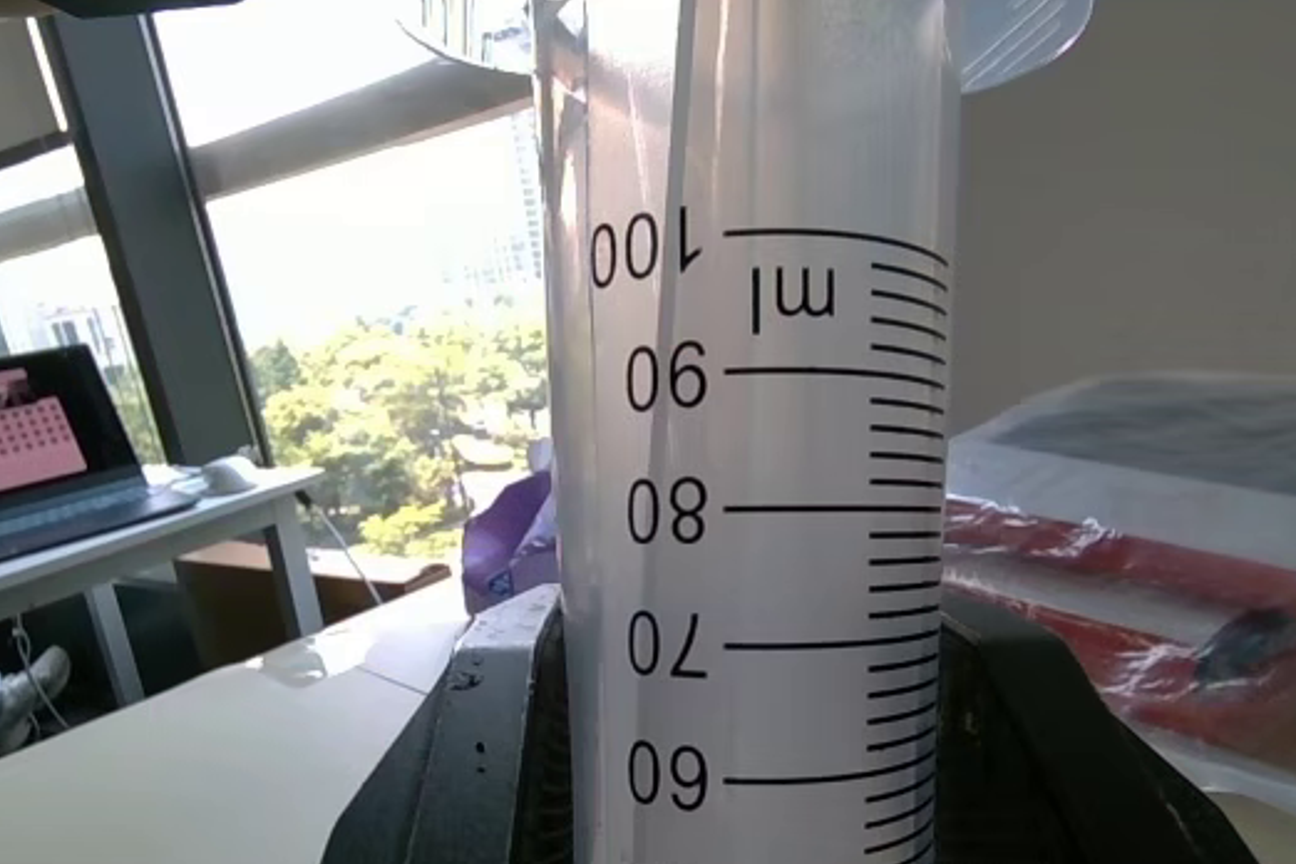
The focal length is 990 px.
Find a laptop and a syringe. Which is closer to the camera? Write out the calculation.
Laptop: pixel (3, 463), depth ≈ 115.3 cm
Syringe: pixel (760, 612), depth ≈ 7.0 cm
Comparison: 7.0 < 115.3
Closer to the camera: syringe
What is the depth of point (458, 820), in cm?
6.4
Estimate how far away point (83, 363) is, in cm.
120.5
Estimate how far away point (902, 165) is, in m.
0.069
